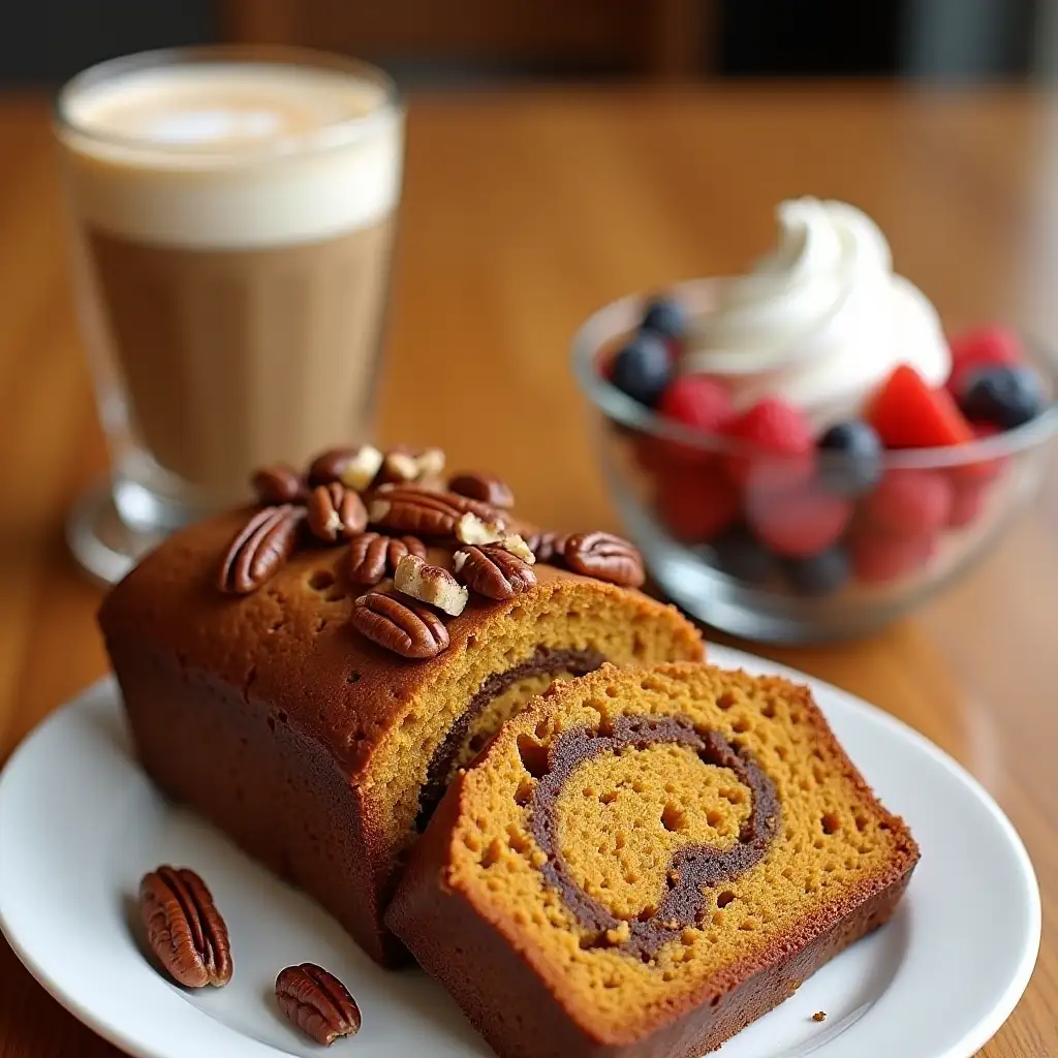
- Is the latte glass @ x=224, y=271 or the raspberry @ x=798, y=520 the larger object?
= latte glass
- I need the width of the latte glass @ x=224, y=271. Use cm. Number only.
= 7.8
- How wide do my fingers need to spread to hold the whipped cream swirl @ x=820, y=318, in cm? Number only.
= 5.8
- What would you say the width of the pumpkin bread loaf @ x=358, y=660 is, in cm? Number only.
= 9.8
